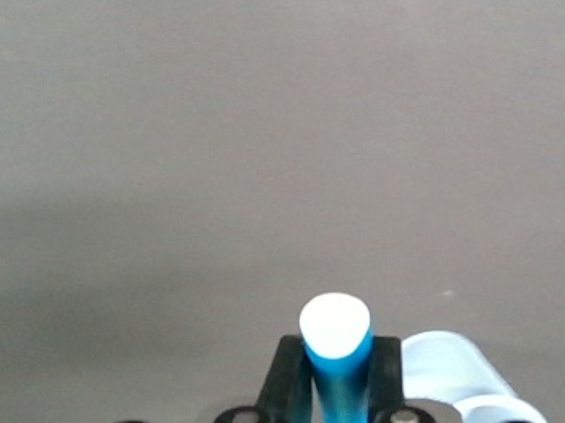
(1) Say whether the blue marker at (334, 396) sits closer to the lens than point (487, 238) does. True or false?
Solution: true
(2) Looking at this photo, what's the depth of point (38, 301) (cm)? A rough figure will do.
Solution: I'd say 41 centimetres.
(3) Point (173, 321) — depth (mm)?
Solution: The depth is 420 millimetres.
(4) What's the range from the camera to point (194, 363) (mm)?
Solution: Around 429 millimetres.
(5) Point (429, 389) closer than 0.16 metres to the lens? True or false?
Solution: false
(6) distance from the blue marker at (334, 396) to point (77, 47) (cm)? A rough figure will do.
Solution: The distance is about 29 centimetres.
